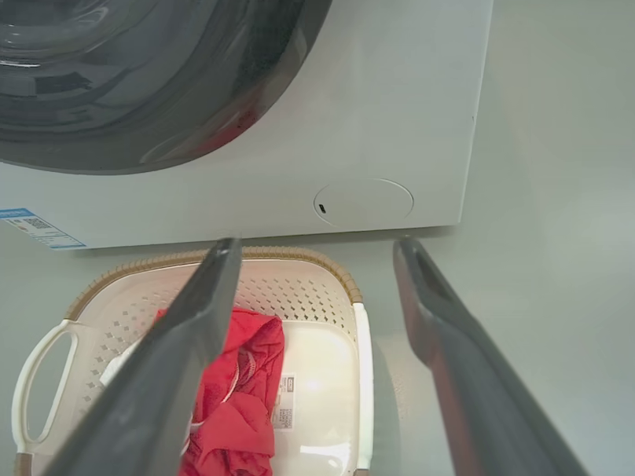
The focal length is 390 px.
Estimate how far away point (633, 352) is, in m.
0.377
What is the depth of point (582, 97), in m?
0.559
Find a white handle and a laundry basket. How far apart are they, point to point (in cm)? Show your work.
White handle: at (27, 444), depth: about 30.5 cm
Laundry basket: at (296, 287), depth: about 39.2 cm
Offset in the image plane: about 24.3 cm
Depth offset = 39.2 - 30.5 = 8.7 cm
Straight-line distance = sqrt(offset in the image plane^2 + depth offset^2) = sqrt(24.3^2 + 8.7^2) = 25.8 cm
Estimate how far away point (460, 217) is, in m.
0.448
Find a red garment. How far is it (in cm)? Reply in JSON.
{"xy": [230, 450], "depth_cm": 32.4}
